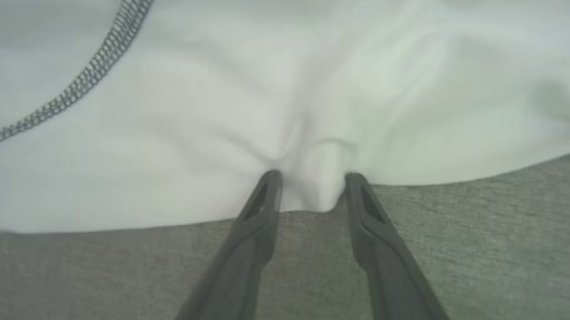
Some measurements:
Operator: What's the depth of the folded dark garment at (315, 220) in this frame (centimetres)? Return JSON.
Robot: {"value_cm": null}
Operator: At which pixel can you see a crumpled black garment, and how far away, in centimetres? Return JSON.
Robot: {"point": null, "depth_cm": null}
Operator: I'm checking: the garment at (279, 59) further than 20 centimeters from the camera? Return JSON.
Robot: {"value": false}
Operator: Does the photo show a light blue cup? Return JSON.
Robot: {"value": false}
